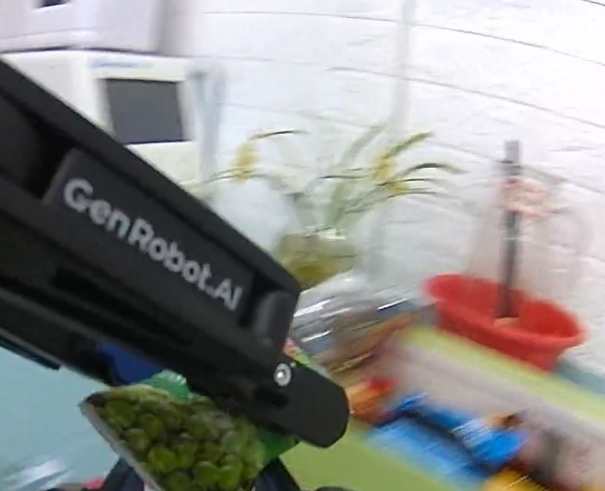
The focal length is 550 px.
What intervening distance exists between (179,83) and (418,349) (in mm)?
597

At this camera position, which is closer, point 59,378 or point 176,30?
point 59,378

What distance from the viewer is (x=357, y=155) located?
0.743 meters

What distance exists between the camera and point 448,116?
680 millimetres

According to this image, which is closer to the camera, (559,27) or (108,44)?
(559,27)

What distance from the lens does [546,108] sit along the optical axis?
24.27 inches

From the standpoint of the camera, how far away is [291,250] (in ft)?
2.167

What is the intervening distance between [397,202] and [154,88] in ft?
1.232

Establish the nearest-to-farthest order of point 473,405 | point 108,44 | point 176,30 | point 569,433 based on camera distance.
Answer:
point 569,433 < point 473,405 < point 108,44 < point 176,30

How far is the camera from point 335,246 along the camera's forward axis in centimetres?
64.4

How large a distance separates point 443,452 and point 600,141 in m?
0.491

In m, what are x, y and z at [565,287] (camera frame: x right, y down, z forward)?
(0.294, 0.036, 0.566)

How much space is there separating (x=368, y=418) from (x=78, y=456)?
0.180 m

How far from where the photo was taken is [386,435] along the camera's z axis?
28.7 cm

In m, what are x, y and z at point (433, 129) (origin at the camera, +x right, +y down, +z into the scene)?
(0.171, -0.152, 0.693)

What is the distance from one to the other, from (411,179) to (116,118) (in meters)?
0.394

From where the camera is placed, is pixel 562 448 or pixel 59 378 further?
pixel 59 378

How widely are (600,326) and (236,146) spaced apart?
0.578 m

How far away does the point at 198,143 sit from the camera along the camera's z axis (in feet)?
2.740

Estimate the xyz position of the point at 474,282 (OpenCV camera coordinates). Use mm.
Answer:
(201, 37, 621)

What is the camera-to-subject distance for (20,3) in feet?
2.403

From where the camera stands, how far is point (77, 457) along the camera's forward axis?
303mm

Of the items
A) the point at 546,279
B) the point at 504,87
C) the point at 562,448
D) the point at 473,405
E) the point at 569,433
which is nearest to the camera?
the point at 562,448
